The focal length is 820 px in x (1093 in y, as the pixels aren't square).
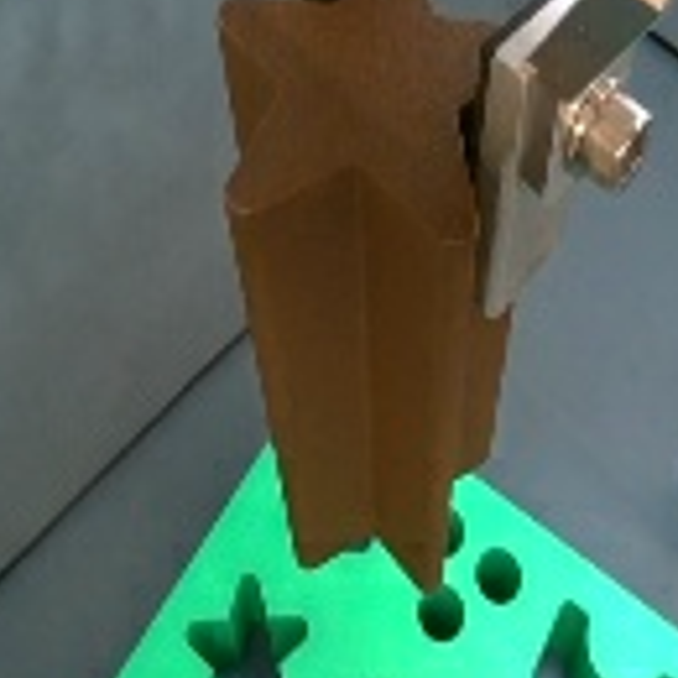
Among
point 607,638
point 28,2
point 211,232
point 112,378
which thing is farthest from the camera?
point 211,232

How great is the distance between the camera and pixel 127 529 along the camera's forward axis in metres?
0.462

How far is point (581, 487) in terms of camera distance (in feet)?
1.538

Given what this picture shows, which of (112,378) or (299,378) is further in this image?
(112,378)

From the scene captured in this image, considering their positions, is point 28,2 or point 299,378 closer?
point 299,378

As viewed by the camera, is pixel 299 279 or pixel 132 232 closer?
pixel 299 279

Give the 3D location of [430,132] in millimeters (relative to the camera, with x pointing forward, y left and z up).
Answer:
(121, -14, 23)

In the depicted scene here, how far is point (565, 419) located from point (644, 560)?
0.252 ft

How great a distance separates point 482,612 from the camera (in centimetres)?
38.5

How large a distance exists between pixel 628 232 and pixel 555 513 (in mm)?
178

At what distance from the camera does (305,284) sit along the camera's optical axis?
0.128 meters

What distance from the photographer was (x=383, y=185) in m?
0.116

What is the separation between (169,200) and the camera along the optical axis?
48.6cm

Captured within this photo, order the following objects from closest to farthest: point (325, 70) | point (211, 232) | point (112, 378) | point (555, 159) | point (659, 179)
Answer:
point (555, 159), point (325, 70), point (112, 378), point (211, 232), point (659, 179)

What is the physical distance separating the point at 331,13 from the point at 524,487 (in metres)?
0.366

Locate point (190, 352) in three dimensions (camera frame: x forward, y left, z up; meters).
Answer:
(0.501, 0.090, -0.006)

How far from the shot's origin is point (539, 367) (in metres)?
0.507

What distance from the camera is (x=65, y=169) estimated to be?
45.0 centimetres

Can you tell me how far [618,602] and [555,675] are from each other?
4.9 cm

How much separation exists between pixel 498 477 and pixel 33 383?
0.263 m

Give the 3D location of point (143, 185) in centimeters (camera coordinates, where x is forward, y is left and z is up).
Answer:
(47.6, 11.3, 6.7)

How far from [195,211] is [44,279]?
9.4 centimetres

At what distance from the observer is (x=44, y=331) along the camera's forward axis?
450 millimetres
